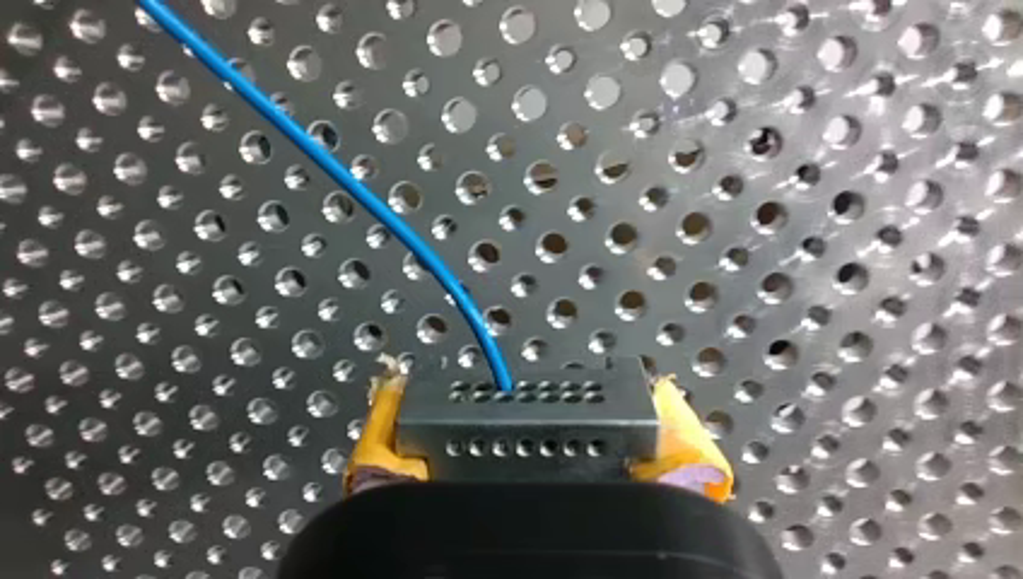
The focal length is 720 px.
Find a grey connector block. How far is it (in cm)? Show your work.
Pixel: (563, 428)
Edges: (398, 424), (656, 417)
Size in the image = √((656 - 398)² + (424 - 417)²) = 258 px
True size ≈ 4.0 cm
Distance from the camera = focal length · true size / size in the image = 720 · 4.0 / 258 = 11.2 cm
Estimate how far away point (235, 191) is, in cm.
21.7
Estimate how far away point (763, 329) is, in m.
0.209
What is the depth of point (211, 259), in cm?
22.0
